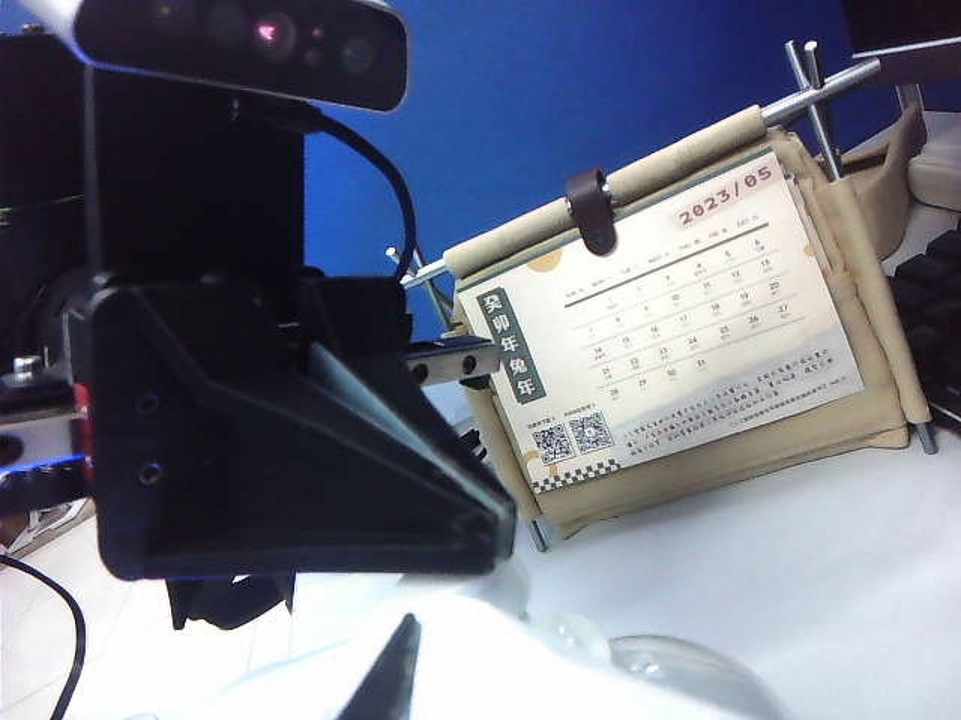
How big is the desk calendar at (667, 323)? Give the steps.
Actual span ~ 16.1 cm
Edge pixels: (494, 387), (822, 268)
Apparent span = sqrt((822 - 494)**2 + (387 - 268)**2) = 349 px
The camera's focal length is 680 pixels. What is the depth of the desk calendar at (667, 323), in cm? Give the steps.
Distance from the camera = focal length * actual span / apparent span = 680 * 16.1 / 349 = 31.4 cm
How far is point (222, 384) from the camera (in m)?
0.125
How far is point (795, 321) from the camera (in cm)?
29.7
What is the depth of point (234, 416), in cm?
12.9
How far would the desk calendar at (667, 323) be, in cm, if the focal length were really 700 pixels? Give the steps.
Distance from the camera = focal length * actual span / apparent span = 700 * 16.1 / 349 = 32.3 cm
